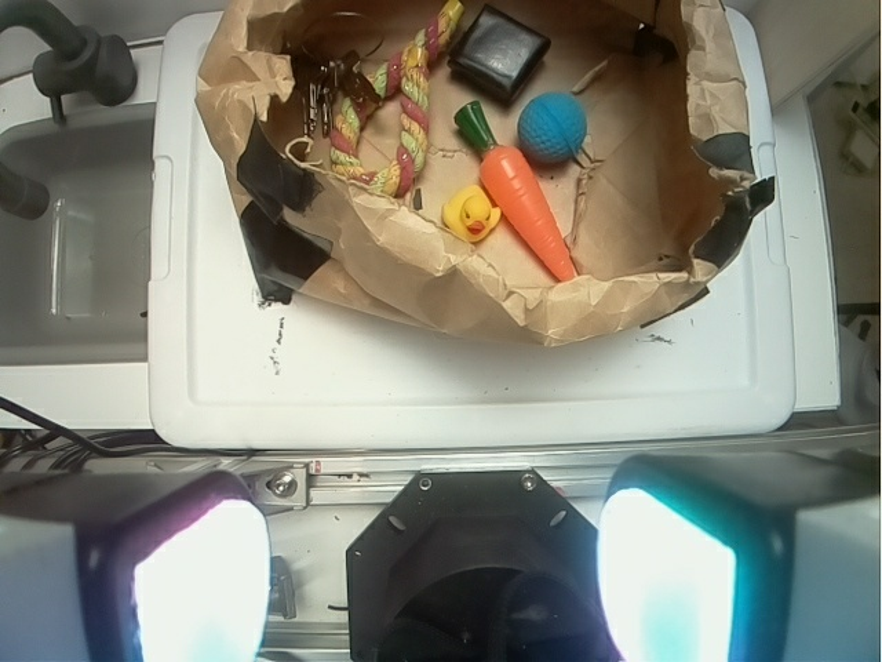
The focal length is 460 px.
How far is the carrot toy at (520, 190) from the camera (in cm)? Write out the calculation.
Actual span ≈ 2.7 cm
Edge pixels: (497, 205), (537, 181)
Span in the image = √((537 - 497)² + (205 - 181)²) = 47 px
Distance = focal length · actual span / span in the image = 460 · 2.7 / 47 = 26.4 cm
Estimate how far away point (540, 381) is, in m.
0.280
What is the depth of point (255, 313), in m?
0.285
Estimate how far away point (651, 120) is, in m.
0.281
